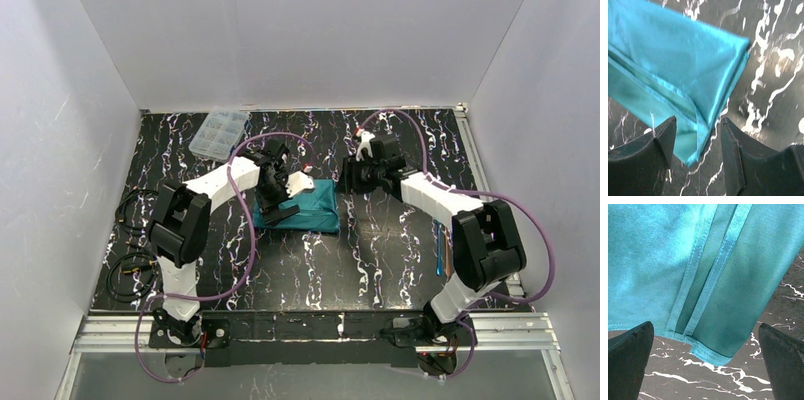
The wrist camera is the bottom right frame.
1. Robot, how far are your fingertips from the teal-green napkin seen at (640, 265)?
7.3 cm.
